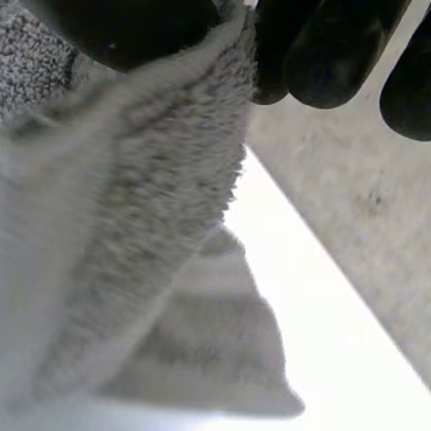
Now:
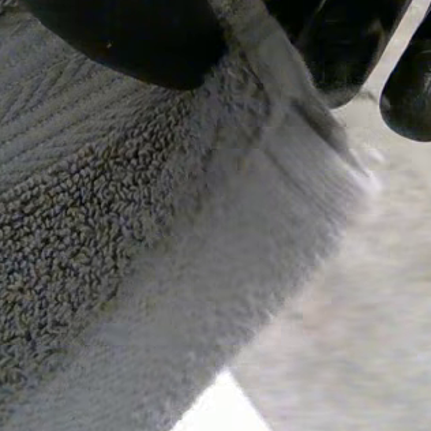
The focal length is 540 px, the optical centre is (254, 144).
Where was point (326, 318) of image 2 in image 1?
out of view
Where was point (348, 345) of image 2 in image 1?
out of view
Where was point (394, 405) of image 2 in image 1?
out of view
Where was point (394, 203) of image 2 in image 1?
out of view
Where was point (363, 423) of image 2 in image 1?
out of view
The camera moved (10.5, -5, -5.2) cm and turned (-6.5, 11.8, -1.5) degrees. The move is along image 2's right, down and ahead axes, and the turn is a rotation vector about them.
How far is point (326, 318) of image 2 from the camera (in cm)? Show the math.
Same point in image 1: out of view, so can't triangulate
Estimated depth ~ 57.3 cm
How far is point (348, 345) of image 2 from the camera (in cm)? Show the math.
Same point in image 1: out of view, so can't triangulate
Estimated depth ~ 56.8 cm
